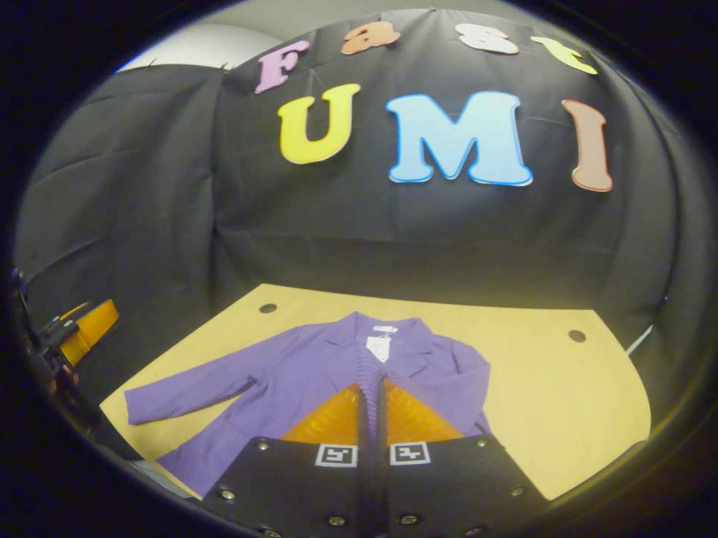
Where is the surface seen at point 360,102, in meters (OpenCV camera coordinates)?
(-0.003, -0.561, 0.550)

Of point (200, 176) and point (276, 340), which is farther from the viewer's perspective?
point (200, 176)

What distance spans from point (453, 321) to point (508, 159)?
1.521 feet

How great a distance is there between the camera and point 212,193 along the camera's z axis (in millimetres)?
875

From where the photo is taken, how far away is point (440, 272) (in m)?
0.613

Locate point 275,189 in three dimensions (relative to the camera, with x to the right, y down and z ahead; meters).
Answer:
(-0.285, -0.307, 0.741)

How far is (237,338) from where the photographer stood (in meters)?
0.504

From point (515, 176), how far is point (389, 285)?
0.480 meters

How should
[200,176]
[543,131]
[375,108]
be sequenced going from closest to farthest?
[543,131] < [375,108] < [200,176]

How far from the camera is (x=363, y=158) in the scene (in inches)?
23.94

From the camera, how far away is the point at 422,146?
20.62 inches

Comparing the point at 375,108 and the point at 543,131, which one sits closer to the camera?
the point at 543,131

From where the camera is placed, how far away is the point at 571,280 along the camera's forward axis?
461 millimetres

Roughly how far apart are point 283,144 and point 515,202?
73.0 cm

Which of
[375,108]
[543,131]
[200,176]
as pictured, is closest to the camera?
[543,131]

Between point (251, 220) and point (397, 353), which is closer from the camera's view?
point (397, 353)

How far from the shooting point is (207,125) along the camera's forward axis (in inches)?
28.85

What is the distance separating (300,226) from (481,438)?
76.6 cm

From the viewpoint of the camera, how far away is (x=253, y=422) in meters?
0.270

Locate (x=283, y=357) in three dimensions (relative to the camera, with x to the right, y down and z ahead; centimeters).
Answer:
(-15.4, 20.1, 43.8)

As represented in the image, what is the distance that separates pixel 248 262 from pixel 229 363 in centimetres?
58.0

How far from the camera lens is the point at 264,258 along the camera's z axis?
0.856 metres

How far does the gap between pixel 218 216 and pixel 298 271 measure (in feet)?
1.617
